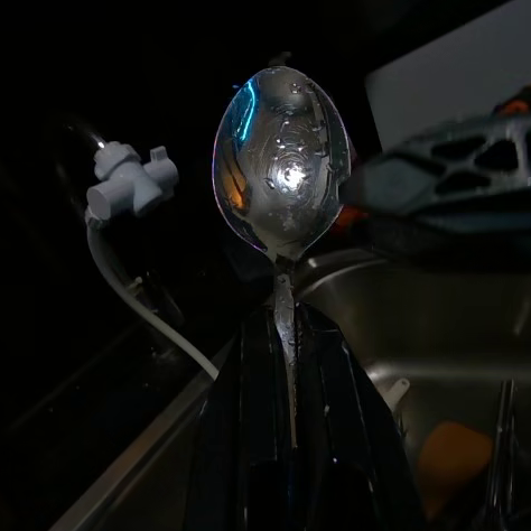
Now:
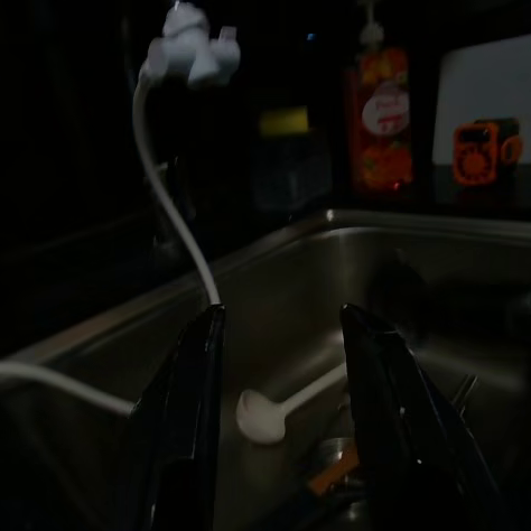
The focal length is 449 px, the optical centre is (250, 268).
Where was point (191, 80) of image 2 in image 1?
[136, 209]
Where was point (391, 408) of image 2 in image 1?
on the gripper
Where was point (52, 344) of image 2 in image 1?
[82, 506]
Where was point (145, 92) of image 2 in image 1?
[96, 232]
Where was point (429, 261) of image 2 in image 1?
[422, 281]
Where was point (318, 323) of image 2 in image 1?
hidden
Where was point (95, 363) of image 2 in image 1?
[132, 509]
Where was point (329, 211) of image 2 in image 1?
[311, 260]
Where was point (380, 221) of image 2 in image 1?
[361, 256]
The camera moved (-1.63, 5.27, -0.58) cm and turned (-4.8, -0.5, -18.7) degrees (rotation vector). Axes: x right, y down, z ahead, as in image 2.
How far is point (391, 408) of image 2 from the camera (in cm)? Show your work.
Same point in image 1: it moves with the camera, so can't triangulate
Depth by eye ≈ 7.4 cm
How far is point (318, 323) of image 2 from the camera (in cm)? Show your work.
Same point in image 1: hidden, so can't triangulate
Depth by eye ≈ 69.8 cm
